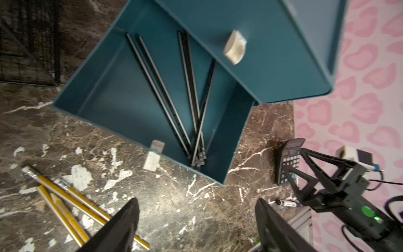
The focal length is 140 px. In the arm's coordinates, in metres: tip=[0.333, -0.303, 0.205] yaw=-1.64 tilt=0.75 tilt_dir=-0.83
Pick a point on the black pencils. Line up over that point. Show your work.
Black pencils: pixel (192, 97)
Going straight down, the gripper lands at: (139, 160)
Error right in the picture ≈ 0.060 m
Error up in the picture ≈ 0.098 m
Picture right, in the arm's axes = (cos(yaw), sin(yaw)) = (cos(-1.64), sin(-1.64)) = (-0.069, -0.998)
Picture up, in the arm's axes = (-sin(yaw), cos(yaw)) = (0.998, -0.069)
Move = error right · picture right + error up · picture up = 0.060 · (-0.069, -0.998) + 0.098 · (0.998, -0.069) = (0.094, -0.067) m
New position = tip + move = (0.333, -0.303) + (0.094, -0.067) = (0.427, -0.370) m
Distance to move = √(0.094² + (-0.067)²) = 0.115 m
Lined up already (within 0.02 m)? 0.115 ≥ 0.02, so no
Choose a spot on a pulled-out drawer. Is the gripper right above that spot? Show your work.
Pulled-out drawer: pixel (98, 91)
Going straight down, the gripper lands at: (139, 160)
Error right in the picture ≈ -0.062 m
Error up in the picture ≈ 0.095 m
Picture right, in the arm's axes = (cos(yaw), sin(yaw)) = (cos(-1.64), sin(-1.64)) = (-0.069, -0.998)
Picture up, in the arm's axes = (-sin(yaw), cos(yaw)) = (0.998, -0.069)
Move = error right · picture right + error up · picture up = -0.062 · (-0.069, -0.998) + 0.095 · (0.998, -0.069) = (0.099, 0.055) m
New position = tip + move = (0.333, -0.303) + (0.099, 0.055) = (0.432, -0.248) m
Distance to move = √(0.099² + 0.055²) = 0.113 m
Lined up (within 0.02 m)? 0.113 ≥ 0.02, so no
